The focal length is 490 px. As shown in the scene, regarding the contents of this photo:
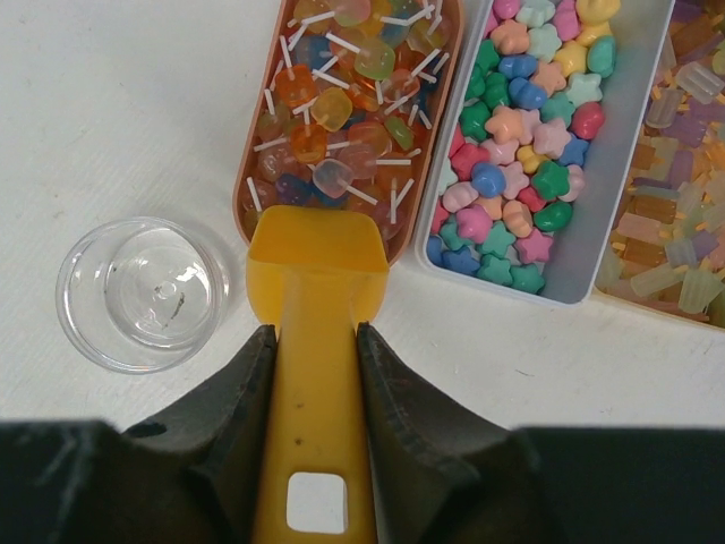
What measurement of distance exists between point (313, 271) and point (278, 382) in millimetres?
51

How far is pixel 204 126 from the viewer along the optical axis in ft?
0.995

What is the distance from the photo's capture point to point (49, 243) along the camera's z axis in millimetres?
293

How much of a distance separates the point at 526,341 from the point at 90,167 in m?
0.305

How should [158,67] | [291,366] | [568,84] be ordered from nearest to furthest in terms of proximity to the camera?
[291,366], [158,67], [568,84]

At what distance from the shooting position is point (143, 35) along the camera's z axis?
0.972 ft

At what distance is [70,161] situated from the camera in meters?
0.293

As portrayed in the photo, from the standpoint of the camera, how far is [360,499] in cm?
9.2

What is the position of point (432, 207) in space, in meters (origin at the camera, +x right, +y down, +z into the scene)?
(0.036, -0.034, 0.265)

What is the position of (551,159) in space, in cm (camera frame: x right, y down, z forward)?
(11.6, -7.0, 31.2)

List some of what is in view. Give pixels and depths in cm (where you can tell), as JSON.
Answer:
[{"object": "candies", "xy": [514, 147], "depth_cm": 31.3}, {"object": "orange scoop", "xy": [314, 272], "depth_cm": 15.7}, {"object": "clear empty jar", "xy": [142, 294]}, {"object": "orange tray", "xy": [245, 193], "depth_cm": 27.0}]

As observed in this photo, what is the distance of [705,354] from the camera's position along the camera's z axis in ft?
1.158

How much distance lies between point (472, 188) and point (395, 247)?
0.066 meters

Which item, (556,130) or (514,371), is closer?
(556,130)

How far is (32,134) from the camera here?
0.949 ft

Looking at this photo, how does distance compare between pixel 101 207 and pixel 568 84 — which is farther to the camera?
pixel 568 84

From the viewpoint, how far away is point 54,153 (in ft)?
0.957

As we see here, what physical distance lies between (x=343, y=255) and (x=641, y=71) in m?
0.224
